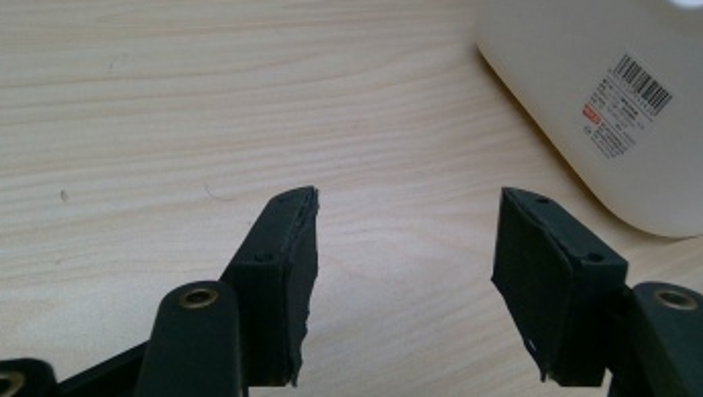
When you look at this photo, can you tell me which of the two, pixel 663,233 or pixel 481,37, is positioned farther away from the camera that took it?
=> Pixel 481,37.
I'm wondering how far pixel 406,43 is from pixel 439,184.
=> ~4.1 inches.
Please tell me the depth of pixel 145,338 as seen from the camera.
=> ~5.5 inches.
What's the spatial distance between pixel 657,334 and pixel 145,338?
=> ~5.4 inches.
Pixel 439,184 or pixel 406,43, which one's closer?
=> Pixel 439,184.
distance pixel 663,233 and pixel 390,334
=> ~4.8 inches.
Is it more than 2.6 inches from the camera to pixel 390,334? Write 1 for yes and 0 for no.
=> 1
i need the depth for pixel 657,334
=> ~2.3 inches.
